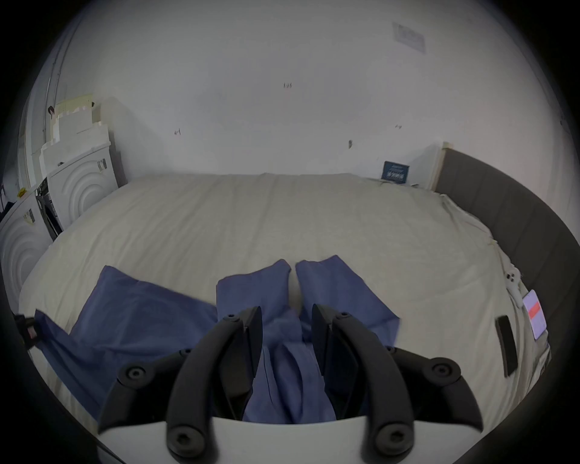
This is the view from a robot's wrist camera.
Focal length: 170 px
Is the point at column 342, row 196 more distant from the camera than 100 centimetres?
No

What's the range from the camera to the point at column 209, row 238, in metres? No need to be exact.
0.37 metres

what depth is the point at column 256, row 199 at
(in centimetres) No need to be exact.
55 centimetres

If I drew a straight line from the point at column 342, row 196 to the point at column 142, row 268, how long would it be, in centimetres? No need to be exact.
63 centimetres

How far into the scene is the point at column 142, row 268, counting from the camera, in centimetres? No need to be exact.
27 centimetres

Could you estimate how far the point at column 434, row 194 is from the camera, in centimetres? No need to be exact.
70 centimetres

